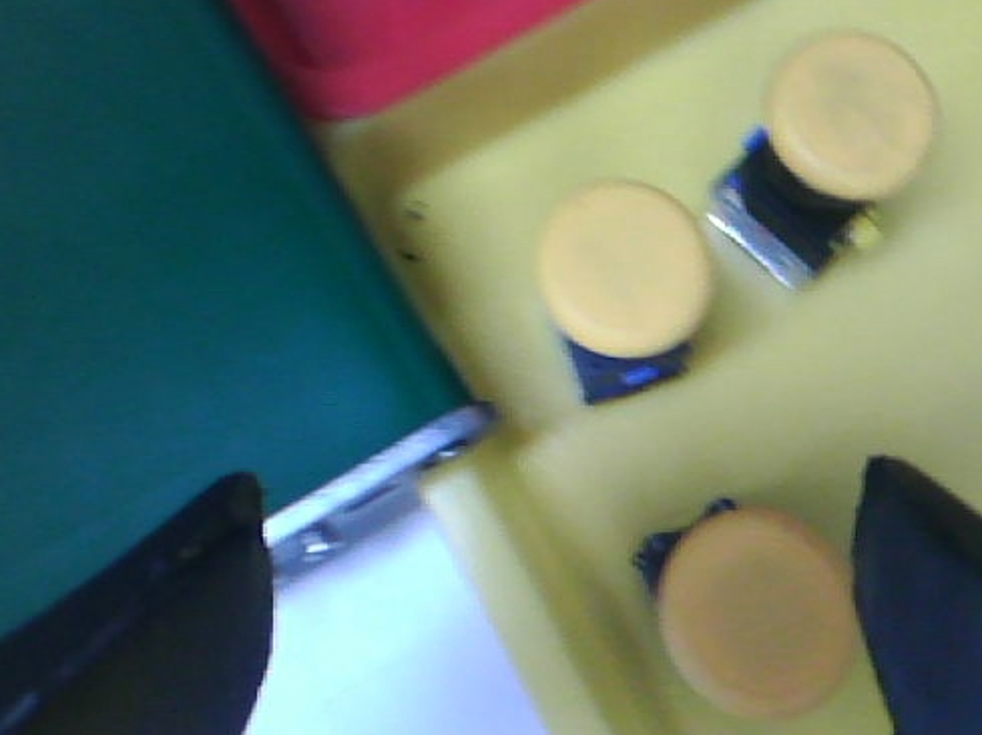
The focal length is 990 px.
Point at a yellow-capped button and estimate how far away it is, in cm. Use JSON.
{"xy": [627, 280], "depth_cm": 20.5}
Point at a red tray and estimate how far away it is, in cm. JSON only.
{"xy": [358, 29], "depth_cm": 30.2}
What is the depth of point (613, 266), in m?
0.206
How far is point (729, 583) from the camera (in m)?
0.191
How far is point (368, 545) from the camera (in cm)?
26.8
